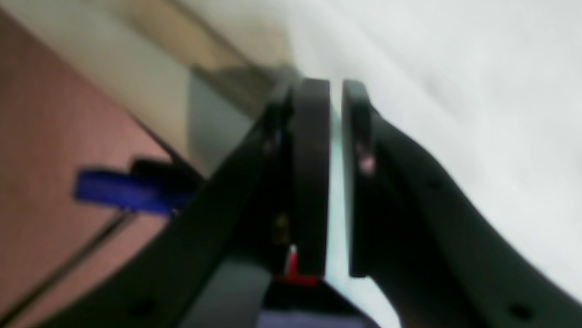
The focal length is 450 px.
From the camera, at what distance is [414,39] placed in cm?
14.3

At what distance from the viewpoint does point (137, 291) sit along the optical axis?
63mm

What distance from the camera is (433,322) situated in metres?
0.070

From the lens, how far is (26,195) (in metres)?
1.067

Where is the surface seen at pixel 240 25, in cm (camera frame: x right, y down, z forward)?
(-1.7, -4.8, 15.8)

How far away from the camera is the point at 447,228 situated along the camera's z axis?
0.070 meters

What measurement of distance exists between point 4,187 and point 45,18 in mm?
1057

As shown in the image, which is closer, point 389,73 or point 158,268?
point 158,268

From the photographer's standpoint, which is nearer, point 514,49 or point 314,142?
point 314,142

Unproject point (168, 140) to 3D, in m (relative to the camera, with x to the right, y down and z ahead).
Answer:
(-0.046, -0.009, 0.177)

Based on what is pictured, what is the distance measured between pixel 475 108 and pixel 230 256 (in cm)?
10.5

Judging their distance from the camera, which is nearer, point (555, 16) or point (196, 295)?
point (196, 295)

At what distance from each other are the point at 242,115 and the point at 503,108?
0.295 feet

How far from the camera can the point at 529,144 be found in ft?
0.465

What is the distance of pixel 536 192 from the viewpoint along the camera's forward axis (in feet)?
0.475

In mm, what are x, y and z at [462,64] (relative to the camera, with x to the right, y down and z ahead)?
(56, -32, 141)

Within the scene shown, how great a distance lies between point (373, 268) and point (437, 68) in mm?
77

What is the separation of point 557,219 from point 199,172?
130 mm

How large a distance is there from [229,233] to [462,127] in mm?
102

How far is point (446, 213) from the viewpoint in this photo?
7.3 centimetres

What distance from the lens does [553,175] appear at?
0.142 metres

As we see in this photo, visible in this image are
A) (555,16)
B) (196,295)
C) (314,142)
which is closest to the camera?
(196,295)

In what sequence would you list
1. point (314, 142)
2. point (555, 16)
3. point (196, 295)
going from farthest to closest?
point (555, 16), point (314, 142), point (196, 295)
